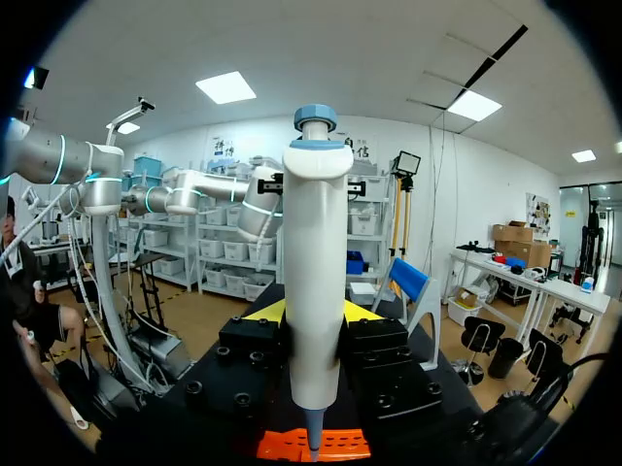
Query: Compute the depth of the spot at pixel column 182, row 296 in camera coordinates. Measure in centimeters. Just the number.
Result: 219
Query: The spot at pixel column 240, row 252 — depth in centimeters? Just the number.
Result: 233
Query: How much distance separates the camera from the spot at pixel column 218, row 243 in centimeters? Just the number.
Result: 237
